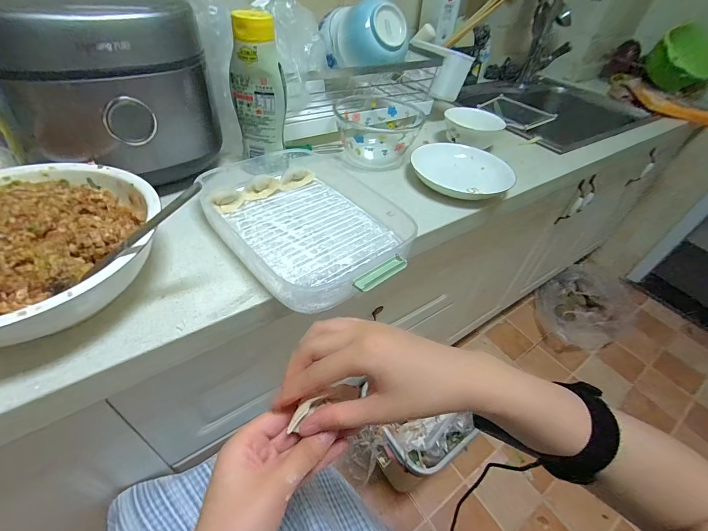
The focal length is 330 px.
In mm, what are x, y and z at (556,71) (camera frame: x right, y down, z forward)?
(734, -703, 1218)

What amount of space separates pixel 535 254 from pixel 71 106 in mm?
1108

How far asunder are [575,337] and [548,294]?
0.19m

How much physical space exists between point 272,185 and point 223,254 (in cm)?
15.1

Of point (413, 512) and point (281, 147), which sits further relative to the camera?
point (413, 512)

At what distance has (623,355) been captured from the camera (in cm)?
134.2

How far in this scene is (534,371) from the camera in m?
1.36

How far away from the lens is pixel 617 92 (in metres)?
1.06

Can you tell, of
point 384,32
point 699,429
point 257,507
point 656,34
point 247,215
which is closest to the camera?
point 257,507

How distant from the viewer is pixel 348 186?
54.9 cm

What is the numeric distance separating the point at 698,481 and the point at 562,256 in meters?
1.27

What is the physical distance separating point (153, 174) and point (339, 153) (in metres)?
0.32

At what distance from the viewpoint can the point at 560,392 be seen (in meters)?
0.26

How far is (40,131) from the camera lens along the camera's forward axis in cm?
38.8

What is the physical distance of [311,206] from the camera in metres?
0.51

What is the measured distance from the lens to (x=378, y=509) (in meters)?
0.88

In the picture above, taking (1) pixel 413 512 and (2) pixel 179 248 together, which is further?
(1) pixel 413 512

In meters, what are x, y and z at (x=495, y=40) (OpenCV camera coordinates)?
(0.487, -0.777, 1.158)

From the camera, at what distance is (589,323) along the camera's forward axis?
1.36 m

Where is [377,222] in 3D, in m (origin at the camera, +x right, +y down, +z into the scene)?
(0.035, -0.063, 0.493)

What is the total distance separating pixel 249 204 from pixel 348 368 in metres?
0.35

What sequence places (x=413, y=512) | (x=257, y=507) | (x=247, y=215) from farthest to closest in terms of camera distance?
1. (x=413, y=512)
2. (x=247, y=215)
3. (x=257, y=507)
